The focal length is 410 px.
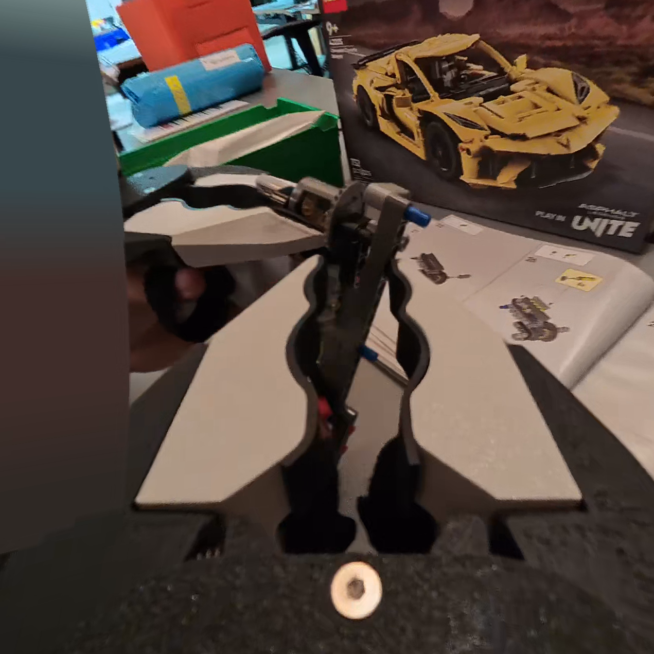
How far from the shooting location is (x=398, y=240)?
0.462 feet

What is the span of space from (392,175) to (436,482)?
0.520 meters

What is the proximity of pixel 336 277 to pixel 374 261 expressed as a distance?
0.019 m

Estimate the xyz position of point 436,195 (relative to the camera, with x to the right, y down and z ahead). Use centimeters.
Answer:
(13.8, -16.7, 49.7)

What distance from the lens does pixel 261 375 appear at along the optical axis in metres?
0.088

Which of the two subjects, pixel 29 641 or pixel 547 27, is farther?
pixel 547 27

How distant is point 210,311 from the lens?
21.2 cm

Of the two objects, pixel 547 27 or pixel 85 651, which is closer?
pixel 85 651

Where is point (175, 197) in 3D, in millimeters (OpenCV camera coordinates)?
(-81, -71, 228)

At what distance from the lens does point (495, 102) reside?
1.225 feet

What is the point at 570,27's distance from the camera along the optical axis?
29.5 cm

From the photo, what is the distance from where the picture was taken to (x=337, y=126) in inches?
21.29

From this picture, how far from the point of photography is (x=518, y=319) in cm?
32.7

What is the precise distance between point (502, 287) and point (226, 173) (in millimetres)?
258

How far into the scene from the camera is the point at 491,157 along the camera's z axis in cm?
41.0

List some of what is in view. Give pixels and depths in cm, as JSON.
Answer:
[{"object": "green bin", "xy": [287, 141], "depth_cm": 52.1}, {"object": "open instruction booklet", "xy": [565, 291], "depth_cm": 32.4}]

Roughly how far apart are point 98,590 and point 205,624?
0.017 metres
